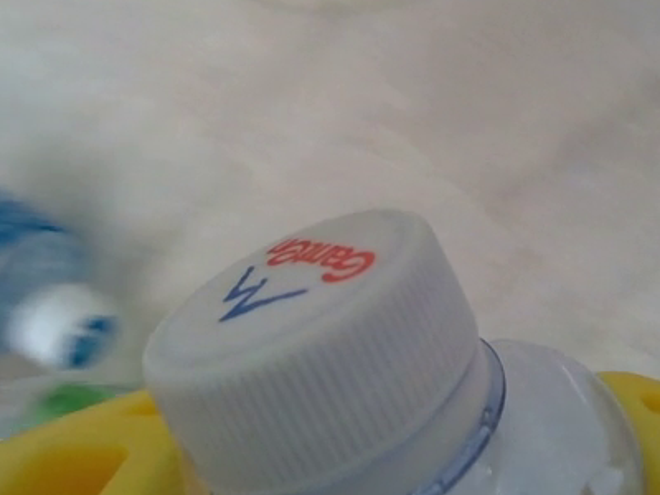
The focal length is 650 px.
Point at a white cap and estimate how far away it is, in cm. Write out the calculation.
Pixel: (63, 325)
Endpoints: (24, 300), (103, 355)
Span in pixels = √((103 − 24)² + (355 − 300)²) = 96 px
Physical span ≈ 3.8 cm
Depth = focal length × physical span ÷ span in pixels = 650 × 3.8 ÷ 96 = 25.7 cm
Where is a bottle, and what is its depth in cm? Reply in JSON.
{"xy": [327, 383], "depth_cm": 5.9}
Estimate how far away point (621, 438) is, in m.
0.070
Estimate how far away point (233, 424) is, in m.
0.060
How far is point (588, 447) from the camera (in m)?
0.067
